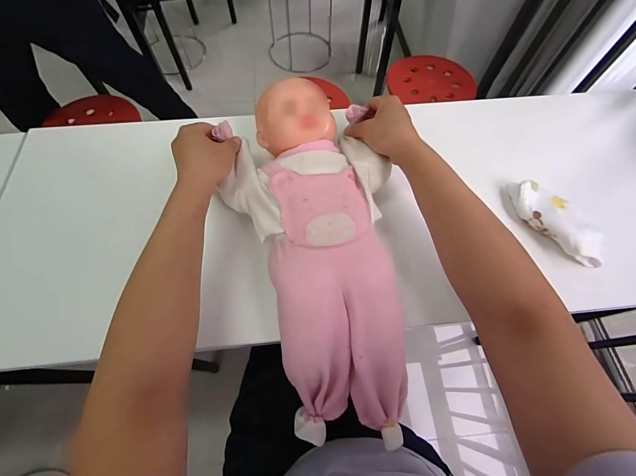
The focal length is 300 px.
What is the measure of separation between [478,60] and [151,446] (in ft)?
4.881

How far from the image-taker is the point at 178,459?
0.262m

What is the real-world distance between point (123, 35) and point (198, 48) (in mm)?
962

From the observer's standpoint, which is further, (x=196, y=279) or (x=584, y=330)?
(x=584, y=330)

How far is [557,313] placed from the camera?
28.3cm

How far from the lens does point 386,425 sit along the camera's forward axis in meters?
0.372

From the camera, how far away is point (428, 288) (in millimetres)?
423

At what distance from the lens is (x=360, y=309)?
0.347m

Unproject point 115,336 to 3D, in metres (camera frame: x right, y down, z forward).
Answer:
(-0.182, 0.088, 0.271)

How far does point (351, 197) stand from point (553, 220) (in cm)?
28.6

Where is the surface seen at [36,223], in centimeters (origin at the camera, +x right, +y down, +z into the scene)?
(-49.0, -2.5, 52.5)

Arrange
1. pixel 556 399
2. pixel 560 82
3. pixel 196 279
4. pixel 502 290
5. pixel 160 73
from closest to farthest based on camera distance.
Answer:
1. pixel 556 399
2. pixel 502 290
3. pixel 196 279
4. pixel 560 82
5. pixel 160 73

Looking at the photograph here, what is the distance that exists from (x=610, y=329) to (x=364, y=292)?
1331 mm

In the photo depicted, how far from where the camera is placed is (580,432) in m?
0.231

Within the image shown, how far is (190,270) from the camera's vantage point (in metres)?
0.328

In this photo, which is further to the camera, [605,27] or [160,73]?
[160,73]

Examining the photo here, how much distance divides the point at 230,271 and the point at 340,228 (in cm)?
16.9

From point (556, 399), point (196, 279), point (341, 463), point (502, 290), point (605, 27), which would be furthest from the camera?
point (605, 27)

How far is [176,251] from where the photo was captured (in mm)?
318

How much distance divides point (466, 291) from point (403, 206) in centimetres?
16.4

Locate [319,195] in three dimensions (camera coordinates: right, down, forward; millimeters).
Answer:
(1, -54, 379)

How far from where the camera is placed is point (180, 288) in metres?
0.311
